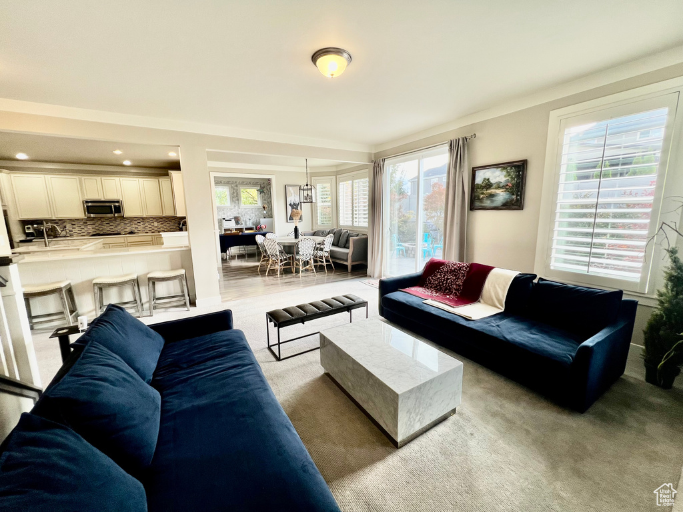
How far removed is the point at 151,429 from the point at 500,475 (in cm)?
177

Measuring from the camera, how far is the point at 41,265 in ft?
11.3

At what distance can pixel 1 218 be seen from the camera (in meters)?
2.63

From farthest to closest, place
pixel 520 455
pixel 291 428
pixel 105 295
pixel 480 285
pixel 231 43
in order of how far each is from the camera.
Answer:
pixel 105 295 > pixel 480 285 > pixel 231 43 > pixel 520 455 > pixel 291 428

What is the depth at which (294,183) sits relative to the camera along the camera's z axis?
8.58m

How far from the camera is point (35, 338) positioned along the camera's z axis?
3.19 meters

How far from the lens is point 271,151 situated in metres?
4.53

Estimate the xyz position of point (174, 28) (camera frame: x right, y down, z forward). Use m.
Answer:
(-1.14, -1.55, 1.89)

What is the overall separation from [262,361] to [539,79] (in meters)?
3.90

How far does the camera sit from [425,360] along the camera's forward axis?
1.97 m

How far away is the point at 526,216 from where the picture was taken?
3.31 m

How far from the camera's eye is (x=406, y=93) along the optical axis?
305 centimetres

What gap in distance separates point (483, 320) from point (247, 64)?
309 centimetres

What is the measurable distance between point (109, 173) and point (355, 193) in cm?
560

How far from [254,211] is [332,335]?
26.3 feet

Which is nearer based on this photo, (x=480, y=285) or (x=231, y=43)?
(x=231, y=43)

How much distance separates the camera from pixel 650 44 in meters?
2.21

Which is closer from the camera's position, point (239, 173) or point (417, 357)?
point (417, 357)

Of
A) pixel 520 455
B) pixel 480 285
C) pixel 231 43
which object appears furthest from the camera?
pixel 480 285

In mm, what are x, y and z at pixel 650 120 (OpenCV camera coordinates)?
(2690, -1181, 2414)

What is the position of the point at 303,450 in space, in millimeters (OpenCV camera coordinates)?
(-168, 851, 1215)

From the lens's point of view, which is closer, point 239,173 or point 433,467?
point 433,467

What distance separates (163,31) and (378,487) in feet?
10.4
